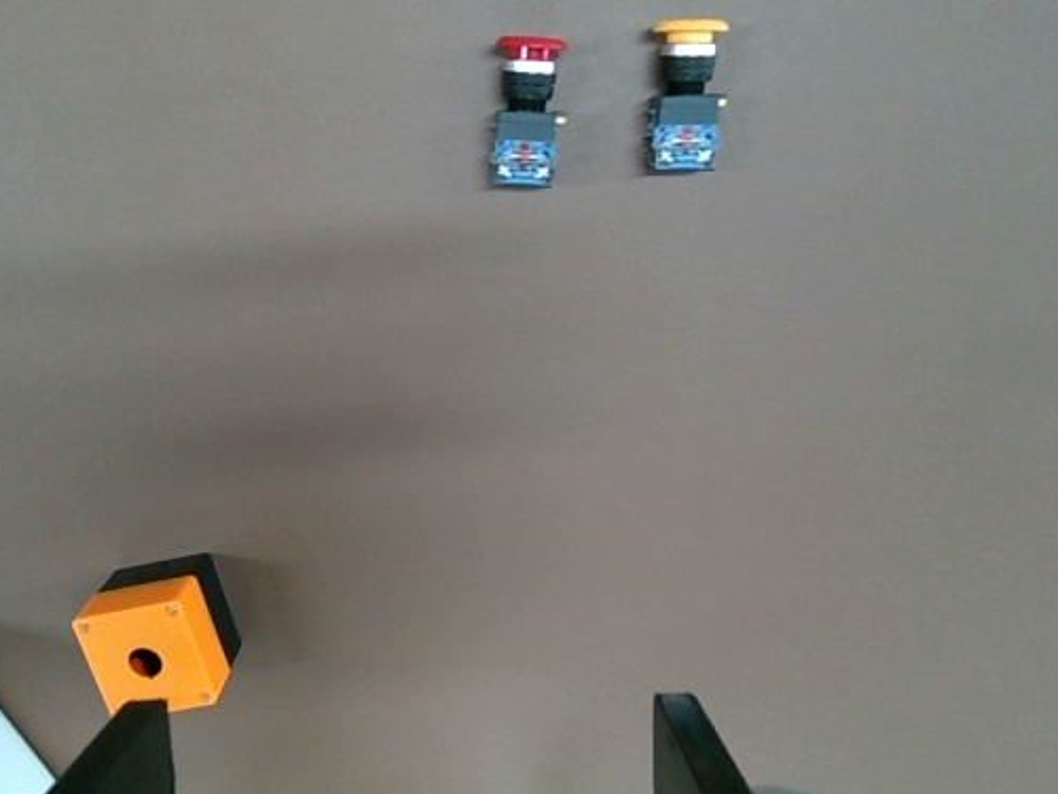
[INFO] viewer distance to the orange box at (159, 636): 20.0 inches
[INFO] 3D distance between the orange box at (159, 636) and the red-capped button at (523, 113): 14.9 inches
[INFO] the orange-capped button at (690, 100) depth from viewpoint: 17.2 inches
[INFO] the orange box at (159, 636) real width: 3.7 inches
